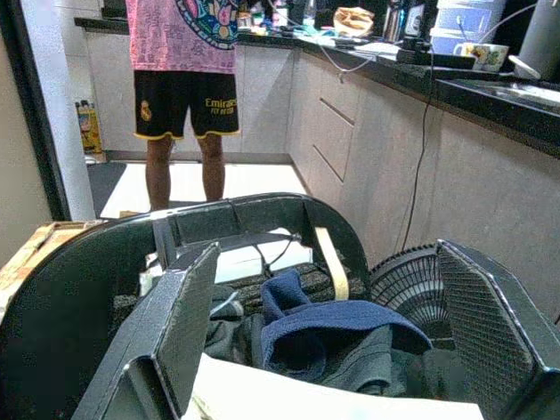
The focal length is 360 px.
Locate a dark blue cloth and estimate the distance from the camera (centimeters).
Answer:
(323,331), 21.5 centimeters

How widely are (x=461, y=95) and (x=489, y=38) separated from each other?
2.367ft

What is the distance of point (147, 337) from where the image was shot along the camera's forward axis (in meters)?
0.07

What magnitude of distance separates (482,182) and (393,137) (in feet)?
1.22

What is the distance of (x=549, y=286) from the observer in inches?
22.65

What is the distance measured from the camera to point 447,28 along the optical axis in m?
1.29

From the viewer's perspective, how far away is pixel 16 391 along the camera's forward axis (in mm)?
319

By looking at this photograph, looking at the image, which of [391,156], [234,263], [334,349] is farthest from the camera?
[391,156]

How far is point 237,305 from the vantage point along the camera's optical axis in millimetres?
314

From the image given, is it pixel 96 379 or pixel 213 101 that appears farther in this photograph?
pixel 213 101

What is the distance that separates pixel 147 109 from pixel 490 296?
1188 millimetres

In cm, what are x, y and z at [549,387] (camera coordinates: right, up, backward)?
(4.9, -3.2, -6.4)

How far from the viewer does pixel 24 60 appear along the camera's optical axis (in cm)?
82.8

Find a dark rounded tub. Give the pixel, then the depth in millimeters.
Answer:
[243,211], 401 millimeters

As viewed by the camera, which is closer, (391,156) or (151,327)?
(151,327)

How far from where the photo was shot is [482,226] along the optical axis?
2.358 feet

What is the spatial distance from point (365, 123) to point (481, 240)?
0.62 m

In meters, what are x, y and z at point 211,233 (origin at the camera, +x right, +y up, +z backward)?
(-0.071, -0.025, -0.380)

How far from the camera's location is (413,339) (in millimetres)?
210
